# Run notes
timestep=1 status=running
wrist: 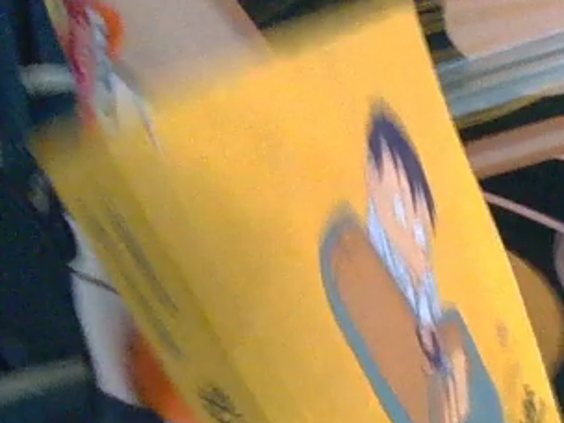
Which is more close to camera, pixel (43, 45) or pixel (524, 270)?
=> Pixel (43, 45)
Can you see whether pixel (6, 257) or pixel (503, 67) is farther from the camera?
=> Pixel (503, 67)
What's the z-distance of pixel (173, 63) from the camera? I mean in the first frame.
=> 72cm
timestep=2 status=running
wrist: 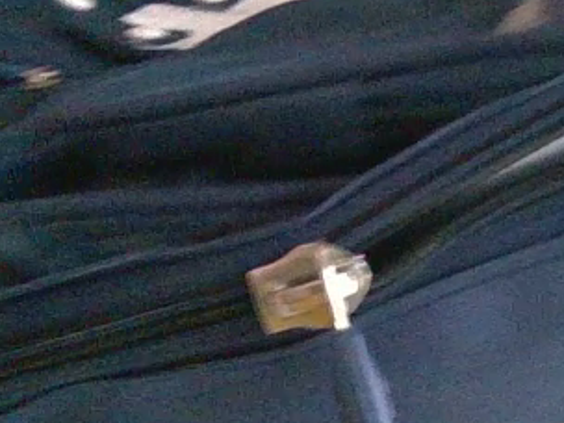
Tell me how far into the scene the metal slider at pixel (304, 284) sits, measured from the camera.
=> 9cm
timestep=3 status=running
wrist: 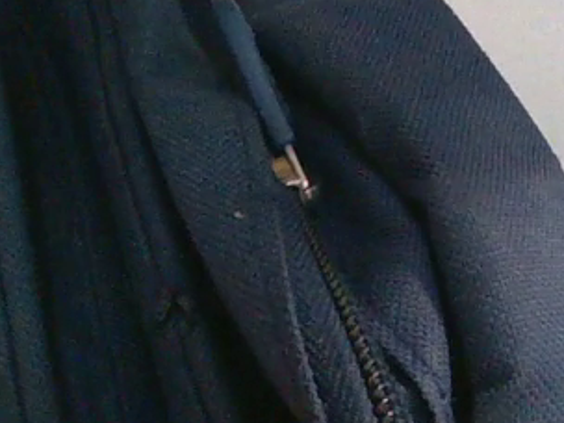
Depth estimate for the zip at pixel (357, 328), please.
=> 9cm
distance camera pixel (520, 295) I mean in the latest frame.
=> 10cm
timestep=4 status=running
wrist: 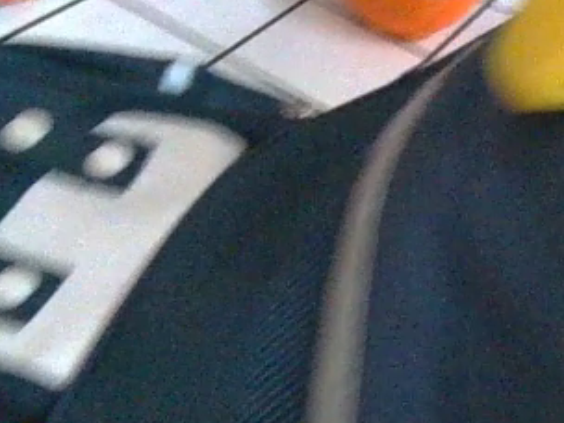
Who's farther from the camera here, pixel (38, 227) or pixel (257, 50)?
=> Pixel (257, 50)
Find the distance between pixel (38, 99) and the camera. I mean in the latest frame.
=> 30cm
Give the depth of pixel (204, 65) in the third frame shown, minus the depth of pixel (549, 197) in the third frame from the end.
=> 3cm
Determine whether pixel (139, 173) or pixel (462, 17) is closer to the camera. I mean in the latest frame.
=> Pixel (139, 173)
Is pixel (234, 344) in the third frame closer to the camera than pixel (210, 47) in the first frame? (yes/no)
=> Yes
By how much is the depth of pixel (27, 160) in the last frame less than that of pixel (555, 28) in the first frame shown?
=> 47cm
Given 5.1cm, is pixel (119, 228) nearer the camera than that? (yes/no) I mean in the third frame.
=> No
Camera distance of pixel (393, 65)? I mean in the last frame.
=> 50cm
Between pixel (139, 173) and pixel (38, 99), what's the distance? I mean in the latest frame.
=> 6cm
